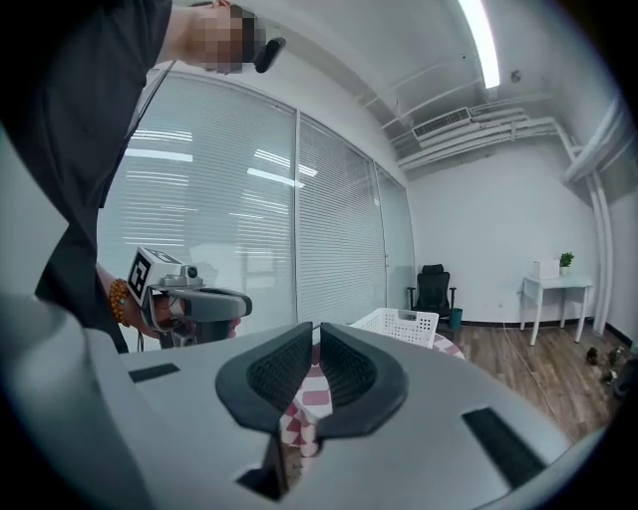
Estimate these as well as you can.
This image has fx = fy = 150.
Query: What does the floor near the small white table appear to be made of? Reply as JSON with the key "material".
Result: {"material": "wood or wood-look planks"}
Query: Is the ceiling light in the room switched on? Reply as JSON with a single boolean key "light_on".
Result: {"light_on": true}
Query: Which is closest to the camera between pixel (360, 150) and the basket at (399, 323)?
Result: The basket at (399, 323) is closer to the camera.
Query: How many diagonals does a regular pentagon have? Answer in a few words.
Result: Five diagonals
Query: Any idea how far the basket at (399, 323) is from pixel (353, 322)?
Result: Straight line: 2.2 feet.
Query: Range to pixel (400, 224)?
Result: Pixel (400, 224) sits about 6.5 feet away.
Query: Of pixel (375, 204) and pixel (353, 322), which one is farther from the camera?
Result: Pixel (375, 204), it's more distant.
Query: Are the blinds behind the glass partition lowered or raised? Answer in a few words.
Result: They are lowered.
